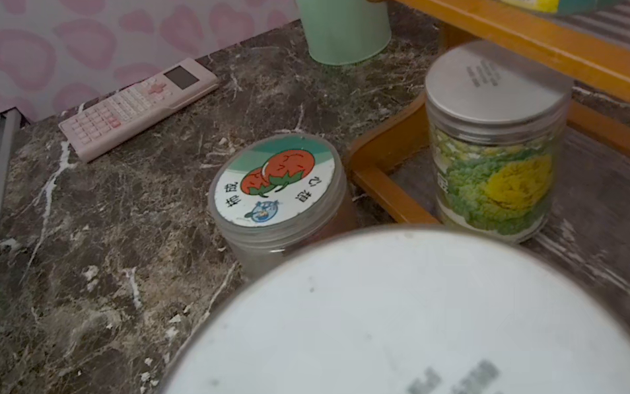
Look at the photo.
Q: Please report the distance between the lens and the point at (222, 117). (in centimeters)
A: 52.5
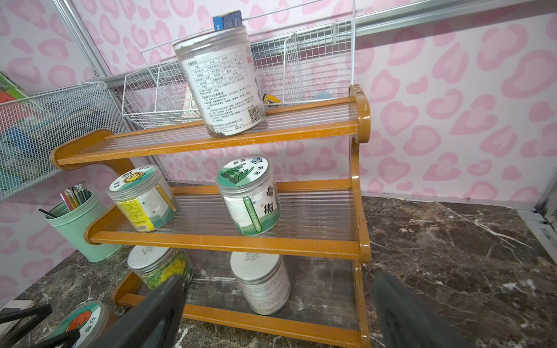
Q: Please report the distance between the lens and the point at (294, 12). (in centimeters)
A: 42.2
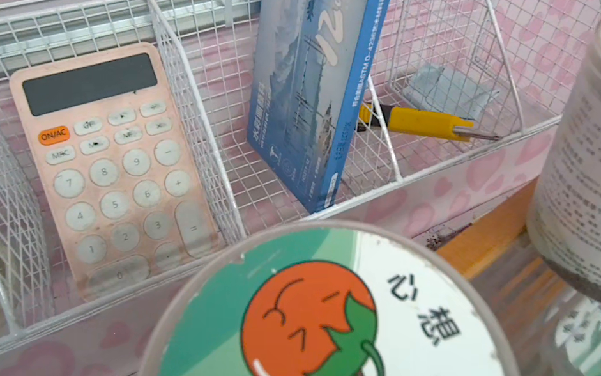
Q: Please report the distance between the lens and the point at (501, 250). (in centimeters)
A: 22.0
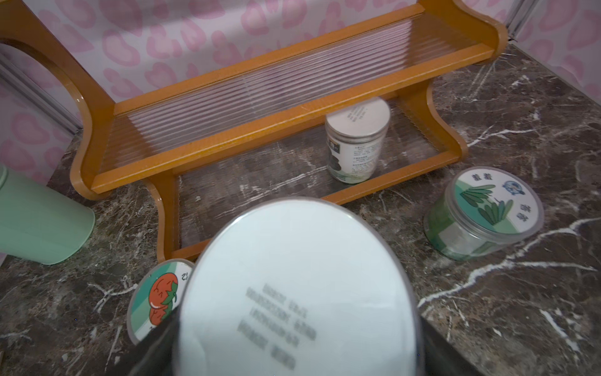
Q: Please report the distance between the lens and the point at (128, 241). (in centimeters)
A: 36.3
